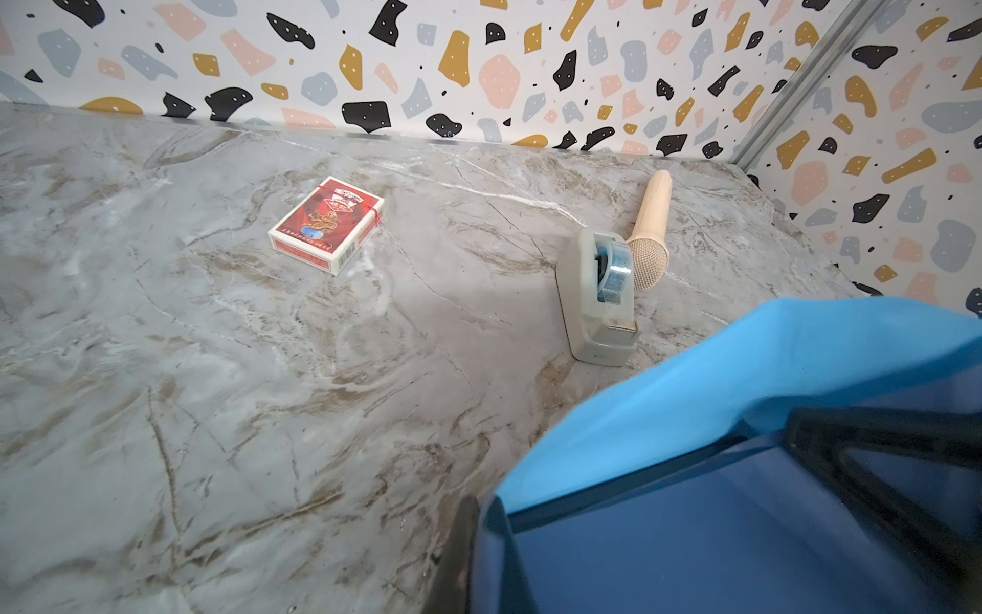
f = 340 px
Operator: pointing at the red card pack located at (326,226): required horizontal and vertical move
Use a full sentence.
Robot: To point right at the red card pack located at (326,226), I need to shift 13.3 cm to the left and 2.5 cm up.
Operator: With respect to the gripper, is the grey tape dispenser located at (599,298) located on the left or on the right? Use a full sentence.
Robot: To bring the tool in line with the grey tape dispenser located at (599,298), nudge it right.
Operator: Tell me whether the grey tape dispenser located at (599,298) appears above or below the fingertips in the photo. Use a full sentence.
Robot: The grey tape dispenser located at (599,298) appears above the fingertips in the photo.
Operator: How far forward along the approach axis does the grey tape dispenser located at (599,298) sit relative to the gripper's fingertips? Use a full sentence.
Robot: The fingertips would draw even with the grey tape dispenser located at (599,298) after a forward move of 21.6 cm.
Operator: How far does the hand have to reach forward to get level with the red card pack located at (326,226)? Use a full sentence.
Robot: The along-axis distance from the fingertips to the red card pack located at (326,226) works out to 24.1 cm.
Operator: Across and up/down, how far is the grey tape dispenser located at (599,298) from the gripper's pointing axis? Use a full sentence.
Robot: To center the grey tape dispenser located at (599,298) on the tool axis, the gripper moves 10.5 cm to the right and 2.8 cm down.
